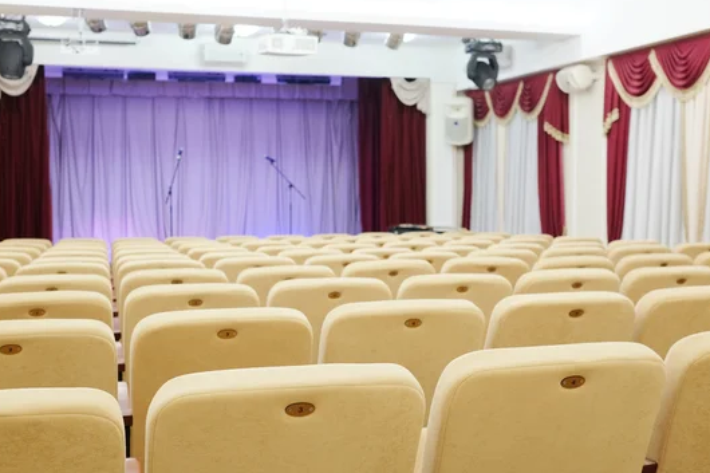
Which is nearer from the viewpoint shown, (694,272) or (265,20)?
(694,272)

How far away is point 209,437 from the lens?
1.46 metres

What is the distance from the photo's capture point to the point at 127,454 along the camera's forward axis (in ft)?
8.71

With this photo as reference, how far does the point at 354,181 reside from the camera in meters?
14.9

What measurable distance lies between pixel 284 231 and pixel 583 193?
18.7 feet

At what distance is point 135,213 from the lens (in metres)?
14.0

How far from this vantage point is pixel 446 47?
13341 mm

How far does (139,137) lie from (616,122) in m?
7.82

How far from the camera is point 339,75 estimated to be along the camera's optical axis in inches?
510

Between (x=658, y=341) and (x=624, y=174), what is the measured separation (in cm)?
761

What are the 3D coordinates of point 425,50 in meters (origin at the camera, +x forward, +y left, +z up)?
(13.32, -1.13, 2.98)

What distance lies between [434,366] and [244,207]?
12120 millimetres

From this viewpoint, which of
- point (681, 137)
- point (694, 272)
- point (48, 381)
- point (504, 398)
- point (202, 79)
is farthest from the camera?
point (202, 79)

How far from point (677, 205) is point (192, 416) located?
859cm

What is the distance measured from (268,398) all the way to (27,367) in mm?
989

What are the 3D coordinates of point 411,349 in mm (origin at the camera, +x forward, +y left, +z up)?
(2543, -173, -342)

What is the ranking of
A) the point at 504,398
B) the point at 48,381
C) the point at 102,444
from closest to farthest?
the point at 102,444
the point at 504,398
the point at 48,381

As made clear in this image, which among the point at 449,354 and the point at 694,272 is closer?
the point at 449,354

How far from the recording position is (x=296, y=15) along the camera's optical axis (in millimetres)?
9583

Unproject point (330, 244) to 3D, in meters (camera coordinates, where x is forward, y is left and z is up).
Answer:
(7.16, 0.21, -0.07)

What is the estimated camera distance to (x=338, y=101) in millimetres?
14635

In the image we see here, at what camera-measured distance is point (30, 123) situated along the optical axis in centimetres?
1241

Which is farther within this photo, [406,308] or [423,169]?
[423,169]
